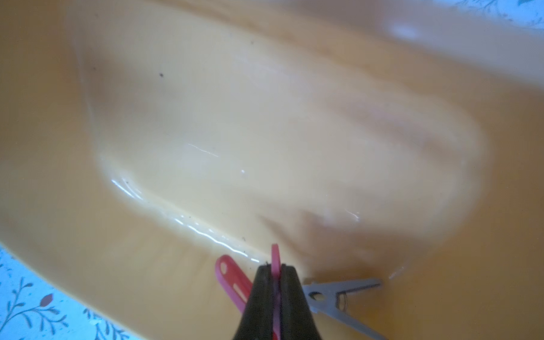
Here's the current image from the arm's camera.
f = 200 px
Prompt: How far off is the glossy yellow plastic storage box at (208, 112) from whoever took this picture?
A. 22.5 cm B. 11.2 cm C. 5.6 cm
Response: B.

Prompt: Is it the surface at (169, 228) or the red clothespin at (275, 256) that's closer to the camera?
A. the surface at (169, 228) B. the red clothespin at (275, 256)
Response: B.

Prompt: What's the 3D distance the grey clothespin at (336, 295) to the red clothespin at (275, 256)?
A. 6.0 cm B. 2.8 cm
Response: A.

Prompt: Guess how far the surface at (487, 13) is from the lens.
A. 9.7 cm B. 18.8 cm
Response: B.

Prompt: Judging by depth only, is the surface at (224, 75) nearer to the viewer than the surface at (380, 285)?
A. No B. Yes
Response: B.

